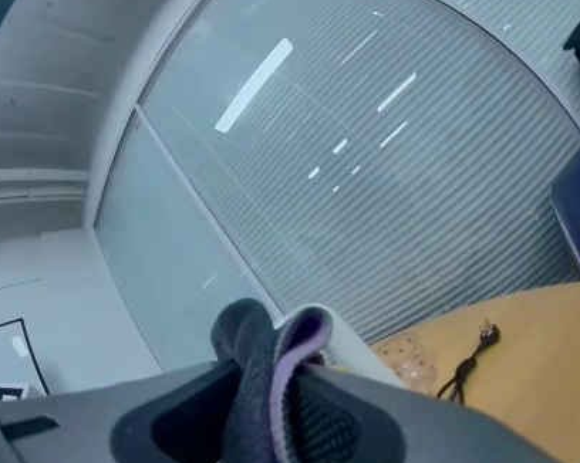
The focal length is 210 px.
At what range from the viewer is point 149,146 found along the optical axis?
3.207 ft

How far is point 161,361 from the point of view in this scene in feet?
3.63

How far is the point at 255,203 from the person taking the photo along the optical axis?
29.50 inches

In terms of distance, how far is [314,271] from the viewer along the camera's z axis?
67.8 centimetres

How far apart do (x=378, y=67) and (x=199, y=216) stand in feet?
2.73

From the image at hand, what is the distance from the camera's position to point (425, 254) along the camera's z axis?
544mm

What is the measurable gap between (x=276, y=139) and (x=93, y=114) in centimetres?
189.1

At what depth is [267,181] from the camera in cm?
72.4

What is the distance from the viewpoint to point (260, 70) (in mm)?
699

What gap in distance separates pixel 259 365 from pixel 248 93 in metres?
0.88

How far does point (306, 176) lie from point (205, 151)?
455 millimetres

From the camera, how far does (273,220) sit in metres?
0.73

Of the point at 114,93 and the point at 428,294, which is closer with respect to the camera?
the point at 428,294

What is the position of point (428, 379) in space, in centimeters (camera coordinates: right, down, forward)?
(23.2, 23.1, 27.3)

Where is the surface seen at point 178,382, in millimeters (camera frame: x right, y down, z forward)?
(-41, 57, 62)

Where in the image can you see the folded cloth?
(263, 460)

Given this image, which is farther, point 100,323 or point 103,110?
point 103,110

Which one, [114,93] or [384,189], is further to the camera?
[114,93]
